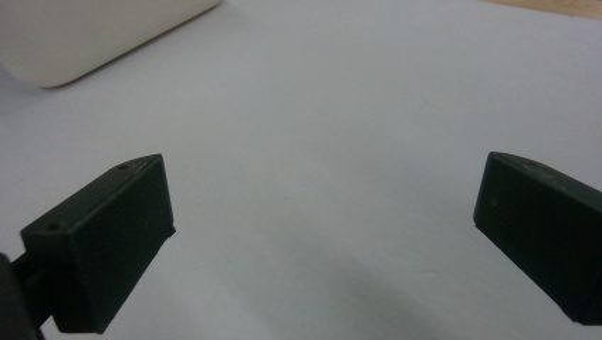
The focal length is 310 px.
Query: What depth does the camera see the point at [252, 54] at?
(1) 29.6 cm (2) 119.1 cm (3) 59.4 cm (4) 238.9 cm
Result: (1) 29.6 cm
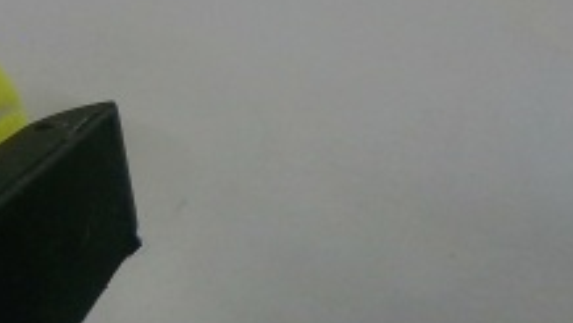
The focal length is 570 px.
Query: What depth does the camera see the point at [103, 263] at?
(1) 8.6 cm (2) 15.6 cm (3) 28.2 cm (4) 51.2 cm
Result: (1) 8.6 cm
